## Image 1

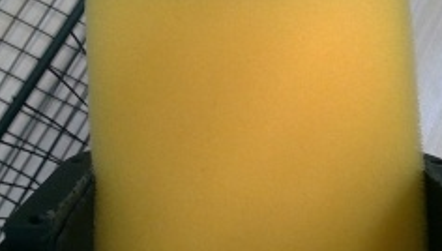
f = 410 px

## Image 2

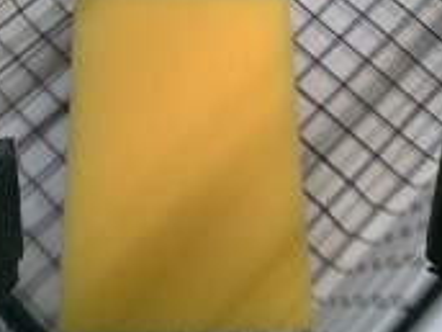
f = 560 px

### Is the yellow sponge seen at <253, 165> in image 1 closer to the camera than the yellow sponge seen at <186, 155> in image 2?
yes

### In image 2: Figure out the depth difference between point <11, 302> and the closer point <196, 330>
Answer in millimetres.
29 mm

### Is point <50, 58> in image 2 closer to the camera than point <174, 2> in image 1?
no

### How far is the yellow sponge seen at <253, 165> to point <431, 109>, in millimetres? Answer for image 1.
160 mm

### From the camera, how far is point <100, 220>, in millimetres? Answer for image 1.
80 mm

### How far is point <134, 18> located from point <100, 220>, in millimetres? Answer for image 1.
41 mm

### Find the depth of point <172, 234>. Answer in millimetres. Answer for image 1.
78 mm

